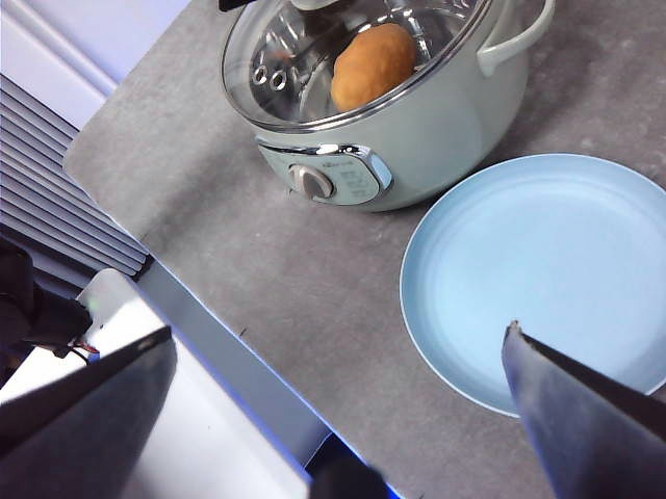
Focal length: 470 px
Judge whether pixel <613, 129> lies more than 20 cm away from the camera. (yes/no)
yes
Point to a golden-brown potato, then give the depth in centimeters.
<372, 64>, 38.7 cm
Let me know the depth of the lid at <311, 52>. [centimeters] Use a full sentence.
The distance between the lens and the lid at <311, 52> is 46.3 cm.
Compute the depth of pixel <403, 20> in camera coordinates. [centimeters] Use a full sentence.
Seen from the camera, pixel <403, 20> lies at a depth of 45.0 cm.
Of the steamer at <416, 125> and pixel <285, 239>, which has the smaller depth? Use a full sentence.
Of pixel <285, 239> and the steamer at <416, 125>, the one nearer the lens is the steamer at <416, 125>.
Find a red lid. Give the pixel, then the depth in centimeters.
I'd need a view that shows the red lid, and this one doesn't.
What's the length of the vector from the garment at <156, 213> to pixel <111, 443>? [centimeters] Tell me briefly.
I don't see the garment anywhere in the frame.
